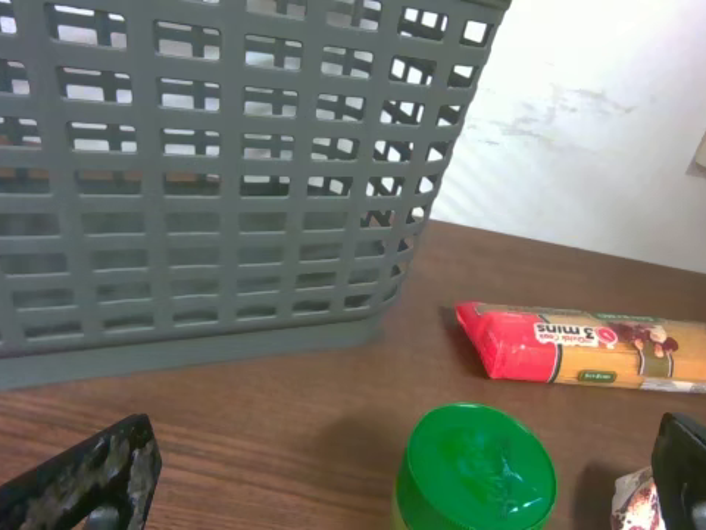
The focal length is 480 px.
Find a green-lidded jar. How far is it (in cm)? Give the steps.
Position in the image: (477, 479)
Edges: (402, 466), (552, 466)
Apparent size = 552 - 402 = 150 px
Real size ≈ 6.5 cm
Depth = focal length · real size / apparent size = 480 · 6.5 / 150 = 20.8 cm
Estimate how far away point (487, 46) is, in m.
0.263
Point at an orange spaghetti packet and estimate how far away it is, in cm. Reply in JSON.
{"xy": [542, 345], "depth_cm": 37.0}
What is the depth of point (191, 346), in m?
0.314
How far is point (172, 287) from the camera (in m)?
0.279
